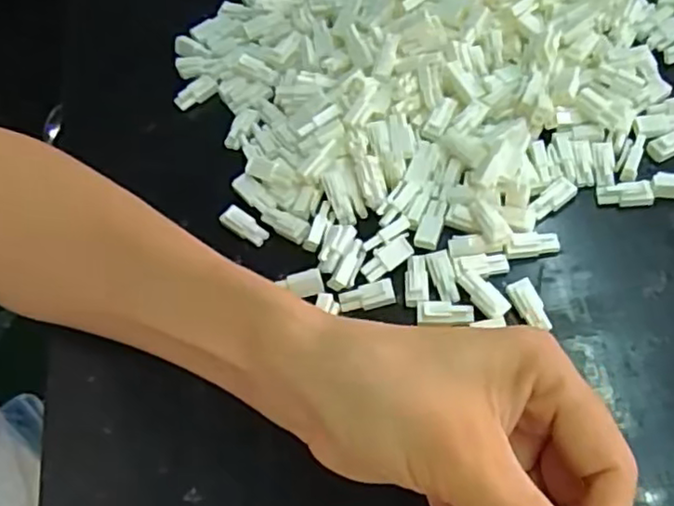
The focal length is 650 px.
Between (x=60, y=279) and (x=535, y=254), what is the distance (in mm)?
205

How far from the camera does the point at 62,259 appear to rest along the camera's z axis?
276mm

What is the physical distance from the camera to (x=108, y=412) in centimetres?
29.0

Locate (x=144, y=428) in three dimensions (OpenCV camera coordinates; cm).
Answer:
(-8.1, 7.4, 28.6)

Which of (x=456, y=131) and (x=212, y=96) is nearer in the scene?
(x=456, y=131)

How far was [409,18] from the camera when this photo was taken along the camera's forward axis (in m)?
0.349

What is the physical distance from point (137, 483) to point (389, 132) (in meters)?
0.197

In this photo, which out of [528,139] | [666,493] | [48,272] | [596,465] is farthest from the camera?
[528,139]

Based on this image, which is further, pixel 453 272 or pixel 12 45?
pixel 12 45

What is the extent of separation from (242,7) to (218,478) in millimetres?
277

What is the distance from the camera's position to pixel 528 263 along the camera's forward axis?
29.8cm

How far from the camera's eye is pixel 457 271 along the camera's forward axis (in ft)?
0.949

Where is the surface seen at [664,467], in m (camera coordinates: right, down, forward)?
(0.126, 0.083, 0.243)

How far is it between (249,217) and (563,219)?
6.05 inches

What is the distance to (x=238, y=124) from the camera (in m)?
0.355

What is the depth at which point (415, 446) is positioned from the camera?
188mm

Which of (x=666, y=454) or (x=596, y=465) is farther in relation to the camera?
(x=666, y=454)

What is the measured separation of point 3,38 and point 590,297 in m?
1.299

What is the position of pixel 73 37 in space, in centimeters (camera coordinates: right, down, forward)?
(-47.4, -39.0, 121.2)

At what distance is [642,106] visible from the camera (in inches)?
12.82

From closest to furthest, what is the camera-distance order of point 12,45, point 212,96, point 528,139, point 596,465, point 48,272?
point 596,465
point 48,272
point 528,139
point 212,96
point 12,45

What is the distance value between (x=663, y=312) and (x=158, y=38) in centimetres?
106.5

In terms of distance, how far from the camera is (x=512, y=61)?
344mm
